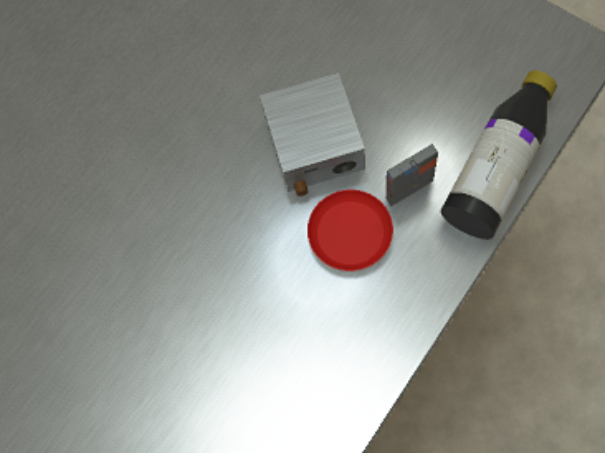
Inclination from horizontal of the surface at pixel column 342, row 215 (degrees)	0 degrees
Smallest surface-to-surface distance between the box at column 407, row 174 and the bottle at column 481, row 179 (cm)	2 cm
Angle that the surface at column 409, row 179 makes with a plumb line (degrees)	1 degree
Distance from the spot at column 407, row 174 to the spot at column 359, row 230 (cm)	8 cm
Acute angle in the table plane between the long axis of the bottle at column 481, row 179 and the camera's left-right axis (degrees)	60 degrees
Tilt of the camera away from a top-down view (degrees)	20 degrees
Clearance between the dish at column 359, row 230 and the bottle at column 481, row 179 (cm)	4 cm
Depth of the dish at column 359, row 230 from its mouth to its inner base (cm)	1 cm
